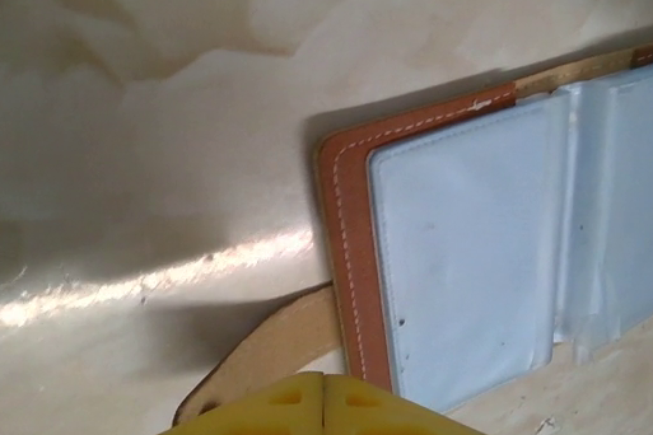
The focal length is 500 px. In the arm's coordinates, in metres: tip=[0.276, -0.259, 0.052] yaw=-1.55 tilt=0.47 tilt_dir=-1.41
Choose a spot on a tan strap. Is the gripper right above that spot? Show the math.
Tan strap: at (301, 332)
Where the gripper would land: (254, 300)
Error right in the image ≈ 0.011 m
Error up in the image ≈ -0.011 m
Image right, in the arm's axes = (cos(yaw), sin(yaw)) = (cos(-1.55), sin(-1.55)) = (0.021, -1.000)
Image up, in the arm's axes = (-sin(yaw), cos(yaw)) = (1.000, 0.021)
Move = error right × image right + error up × image up = 0.011 × (0.021, -1.000) + (-0.011) × (1.000, 0.021) = (-0.011, -0.011) m
Target = tip + move = (0.276, -0.259) + (-0.011, -0.011) = (0.265, -0.270) m
Distance to move = √((-0.011)² + (-0.011)²) = 0.016 m
Lined up (within 0.02 m)? 0.016 < 0.02, so yes
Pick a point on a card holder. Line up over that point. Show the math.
Card holder: at (541, 221)
Where the gripper would land: (254, 300)
Error right in the image ≈ 0.081 m
Error up in the image ≈ 0.012 m
Image right, in the arm's axes = (cos(yaw), sin(yaw)) = (cos(-1.55), sin(-1.55)) = (0.021, -1.000)
Image up, in the arm's axes = (-sin(yaw), cos(yaw)) = (1.000, 0.021)
Move = error right × image right + error up × image up = 0.081 × (0.021, -1.000) + 0.012 × (1.000, 0.021) = (0.014, -0.081) m
Target = tip + move = (0.276, -0.259) + (0.014, -0.081) = (0.290, -0.340) m
Distance to move = √(0.014² + (-0.081)²) = 0.082 m
Lined up already (within 0.02 m)? 0.082 ≥ 0.02, so no
